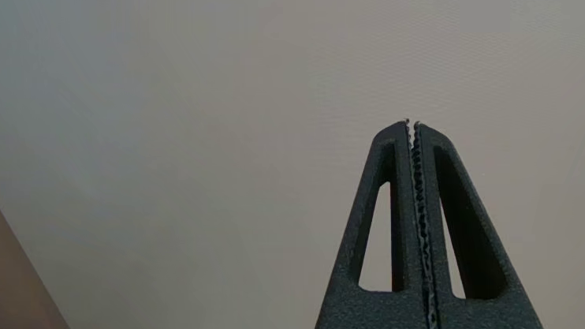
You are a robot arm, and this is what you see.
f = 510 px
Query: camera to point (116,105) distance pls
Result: About 0.578 m
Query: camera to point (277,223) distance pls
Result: About 0.633 m
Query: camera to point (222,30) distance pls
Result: About 0.496 m
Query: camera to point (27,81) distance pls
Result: About 0.585 m
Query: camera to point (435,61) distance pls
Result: About 0.465 m
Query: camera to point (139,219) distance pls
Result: About 0.679 m
